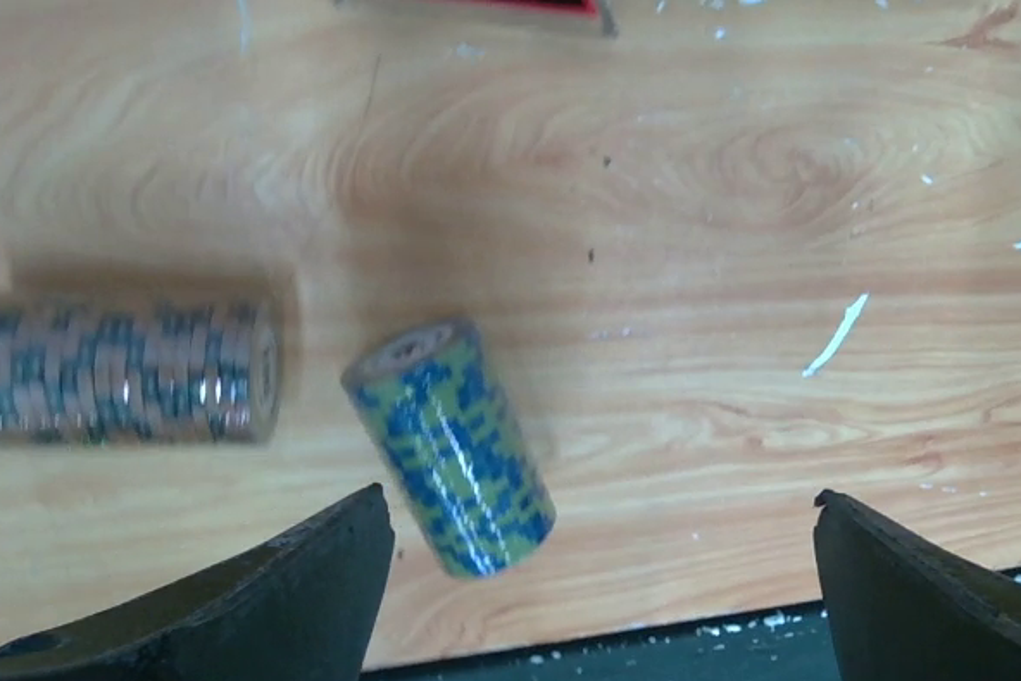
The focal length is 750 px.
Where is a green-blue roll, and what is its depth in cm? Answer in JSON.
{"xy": [452, 452], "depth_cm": 19.7}
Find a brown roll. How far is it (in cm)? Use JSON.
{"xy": [106, 369], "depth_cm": 17.1}
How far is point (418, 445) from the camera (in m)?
0.195
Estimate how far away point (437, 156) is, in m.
0.203
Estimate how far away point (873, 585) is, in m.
0.119
